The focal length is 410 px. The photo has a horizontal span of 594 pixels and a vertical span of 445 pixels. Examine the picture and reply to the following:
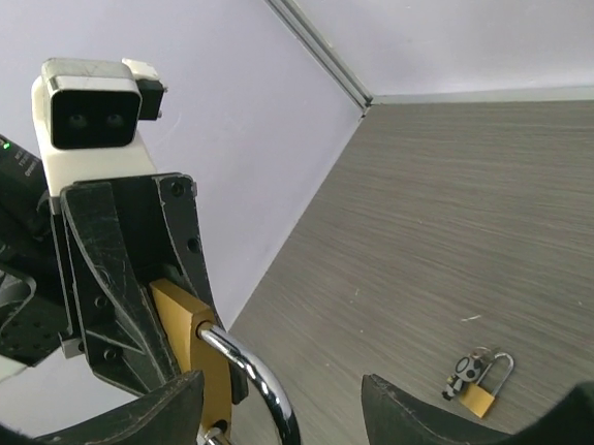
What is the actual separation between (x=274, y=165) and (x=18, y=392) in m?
0.600

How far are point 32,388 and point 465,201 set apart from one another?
750 mm

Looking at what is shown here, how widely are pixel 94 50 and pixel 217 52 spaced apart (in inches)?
7.73

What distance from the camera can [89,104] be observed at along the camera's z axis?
7.20 inches

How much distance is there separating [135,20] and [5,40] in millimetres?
183

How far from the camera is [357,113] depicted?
85.4 cm

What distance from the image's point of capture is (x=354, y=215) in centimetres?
61.1

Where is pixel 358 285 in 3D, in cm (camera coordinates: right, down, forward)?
(8.6, 8.8, 56.4)

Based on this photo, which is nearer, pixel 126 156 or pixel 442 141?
pixel 126 156

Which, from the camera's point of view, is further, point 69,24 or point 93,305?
point 69,24

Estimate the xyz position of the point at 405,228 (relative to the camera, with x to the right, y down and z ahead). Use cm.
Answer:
(14.5, 0.8, 54.5)

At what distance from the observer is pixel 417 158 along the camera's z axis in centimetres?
57.0

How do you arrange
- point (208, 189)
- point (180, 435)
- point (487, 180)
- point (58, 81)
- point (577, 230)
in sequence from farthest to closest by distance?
point (208, 189) → point (487, 180) → point (577, 230) → point (58, 81) → point (180, 435)

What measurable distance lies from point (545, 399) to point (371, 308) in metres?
0.216

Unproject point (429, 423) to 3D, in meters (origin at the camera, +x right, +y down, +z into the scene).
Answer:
(0.025, 0.037, 0.074)

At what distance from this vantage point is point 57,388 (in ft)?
2.277

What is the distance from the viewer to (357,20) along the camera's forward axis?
703 millimetres

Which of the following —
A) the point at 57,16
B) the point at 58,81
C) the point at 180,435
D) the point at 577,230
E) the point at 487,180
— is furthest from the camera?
the point at 57,16

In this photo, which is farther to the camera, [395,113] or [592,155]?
[395,113]

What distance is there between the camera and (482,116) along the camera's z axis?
52.5cm

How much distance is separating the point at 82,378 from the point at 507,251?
2.368 feet

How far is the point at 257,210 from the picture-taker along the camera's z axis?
0.799m

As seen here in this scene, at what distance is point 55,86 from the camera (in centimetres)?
17.2
